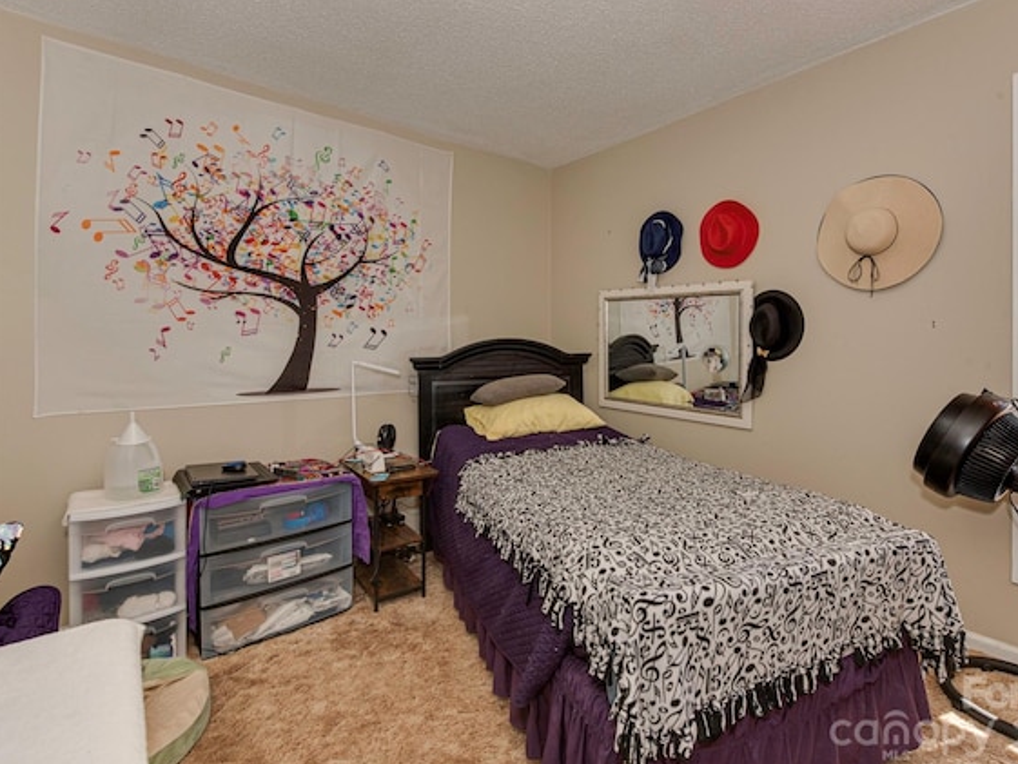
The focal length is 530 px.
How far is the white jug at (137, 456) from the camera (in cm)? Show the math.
Opposite edges: (131, 412), (131, 499)
True span ≈ 34.9 cm
Span in pixels = 499 − 412 = 87 px
Depth = focal length × true span / span in pixels = 530 × 34.9 / 87 = 212.6 cm
